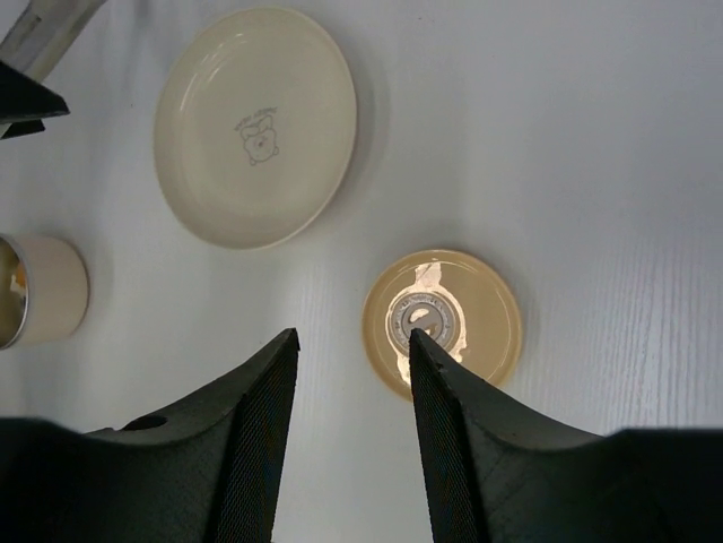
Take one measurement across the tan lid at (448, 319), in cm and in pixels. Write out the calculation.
Real size ≈ 11.2 cm
Edges: (363, 333), (517, 309)
Size in pixels = √((517 − 363)² + (333 − 309)²) = 156 px
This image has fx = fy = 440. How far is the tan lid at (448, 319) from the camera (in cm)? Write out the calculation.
Depth = focal length × real size ÷ size in pixels = 440 × 11.2 ÷ 156 = 31.6 cm
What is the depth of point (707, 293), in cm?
26.6
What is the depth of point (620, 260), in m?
0.283
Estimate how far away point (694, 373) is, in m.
0.269
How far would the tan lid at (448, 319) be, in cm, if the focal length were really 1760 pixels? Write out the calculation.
Depth = focal length × real size ÷ size in pixels = 1760 × 11.2 ÷ 156 = 126.4 cm
